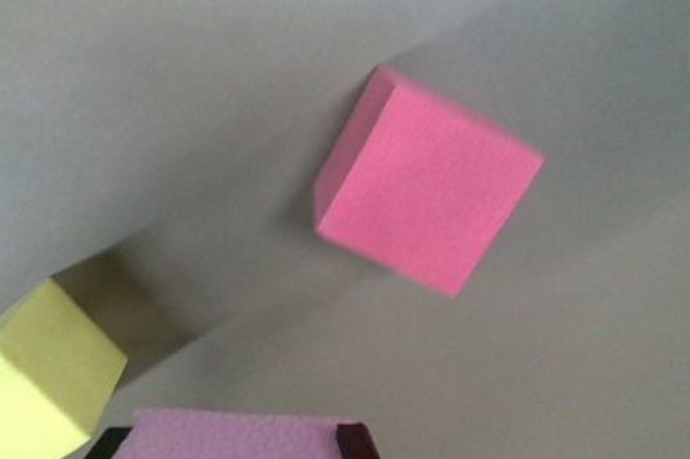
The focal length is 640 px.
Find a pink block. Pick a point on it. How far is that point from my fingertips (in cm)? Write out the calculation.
Where the fingertips would meet: pixel (235, 450), depth ≈ 16.4 cm
Pink block: pixel (422, 182), depth ≈ 22.2 cm
Forward = object depth − fingertip depth = 22.2 − 16.4 = 5.8 cm
Right of the fingertips ≈ 6.1 cm
Down from the fingertips ≈ -7.2 cm
Total distance = √(forward² + right² + down²) = √(5.8² + 6.1² + (-7.2)²) = 11.1 cm
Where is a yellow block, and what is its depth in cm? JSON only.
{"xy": [20, 397], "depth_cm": 26.2}
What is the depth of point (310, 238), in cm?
29.7
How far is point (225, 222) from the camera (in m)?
0.297
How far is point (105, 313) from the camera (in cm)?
31.8
